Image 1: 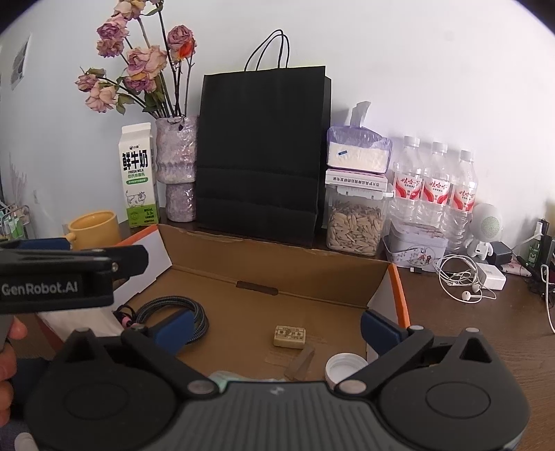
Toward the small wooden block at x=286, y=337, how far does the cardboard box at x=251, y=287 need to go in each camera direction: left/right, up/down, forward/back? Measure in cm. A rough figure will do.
4 cm right, 4 cm down, 9 cm back
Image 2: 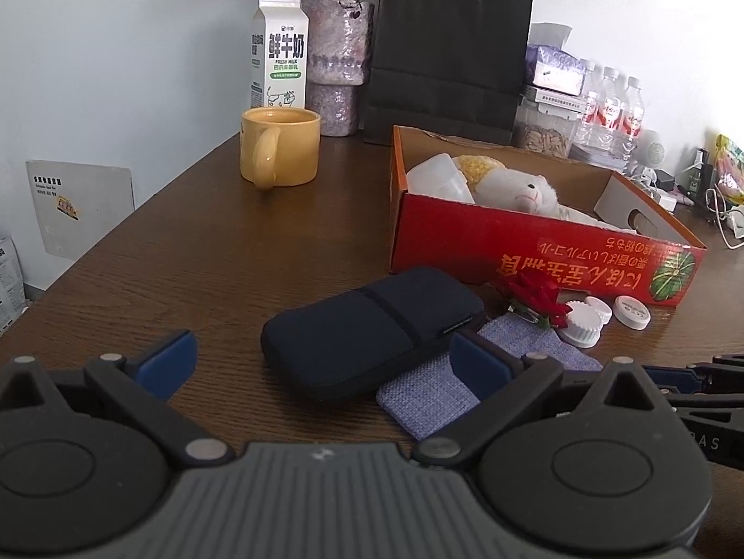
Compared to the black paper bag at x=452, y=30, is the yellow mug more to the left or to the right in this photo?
left
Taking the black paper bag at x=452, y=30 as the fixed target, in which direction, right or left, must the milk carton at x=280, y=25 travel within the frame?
right
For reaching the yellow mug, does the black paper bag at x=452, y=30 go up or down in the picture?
down
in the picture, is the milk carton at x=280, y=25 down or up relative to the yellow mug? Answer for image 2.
up
